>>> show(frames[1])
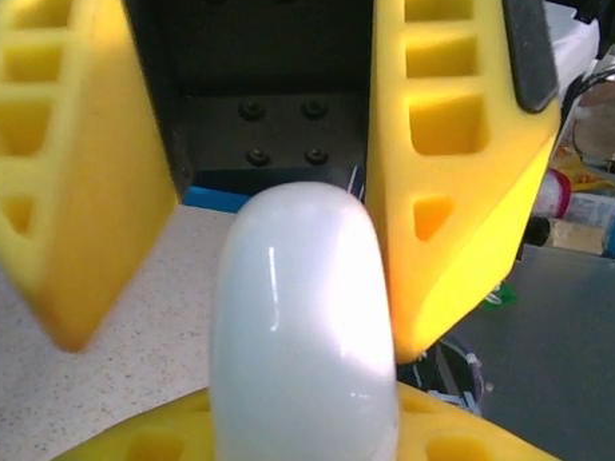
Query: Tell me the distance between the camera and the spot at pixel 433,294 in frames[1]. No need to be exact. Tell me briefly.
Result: 7 centimeters.
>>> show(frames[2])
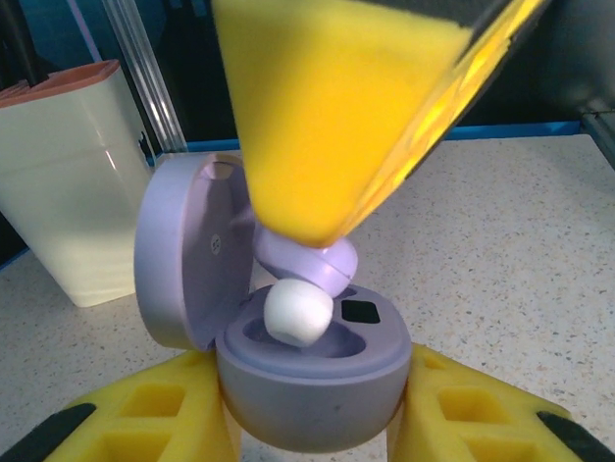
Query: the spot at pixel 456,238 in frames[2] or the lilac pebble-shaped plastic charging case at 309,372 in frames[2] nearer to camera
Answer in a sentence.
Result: The closer one is the lilac pebble-shaped plastic charging case at 309,372 in frames[2].
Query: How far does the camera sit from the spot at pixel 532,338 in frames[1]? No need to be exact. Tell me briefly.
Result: Approximately 56 centimeters.
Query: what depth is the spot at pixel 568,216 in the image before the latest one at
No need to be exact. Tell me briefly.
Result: The depth is 77 centimeters.
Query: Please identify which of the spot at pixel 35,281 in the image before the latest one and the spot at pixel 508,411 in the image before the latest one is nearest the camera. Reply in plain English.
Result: Should be the spot at pixel 35,281 in the image before the latest one.
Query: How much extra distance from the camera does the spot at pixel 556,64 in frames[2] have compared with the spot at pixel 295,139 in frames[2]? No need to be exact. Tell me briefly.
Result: 47 centimeters more distance.
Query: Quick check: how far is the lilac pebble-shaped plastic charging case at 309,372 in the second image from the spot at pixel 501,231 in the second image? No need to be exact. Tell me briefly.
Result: That's roughly 36 centimeters.
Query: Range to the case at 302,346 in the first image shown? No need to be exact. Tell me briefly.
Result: Around 5 centimeters.
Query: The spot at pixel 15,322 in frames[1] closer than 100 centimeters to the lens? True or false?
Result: true
